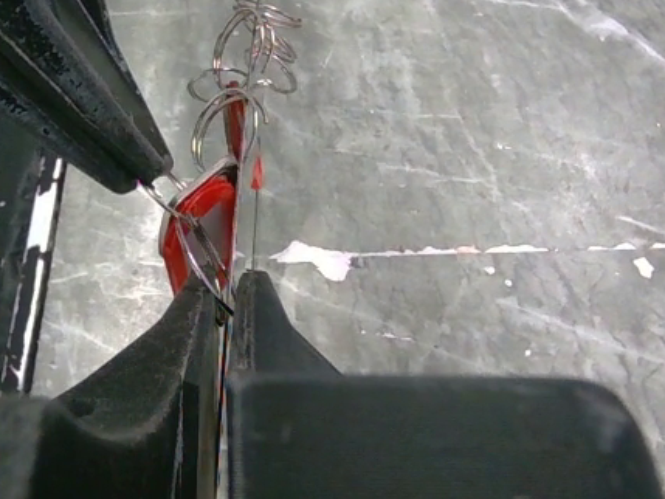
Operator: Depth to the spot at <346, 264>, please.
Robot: ~29.2 centimeters
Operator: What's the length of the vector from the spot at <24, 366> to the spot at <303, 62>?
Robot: ~19.2 centimeters
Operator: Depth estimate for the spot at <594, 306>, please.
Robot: ~28.2 centimeters
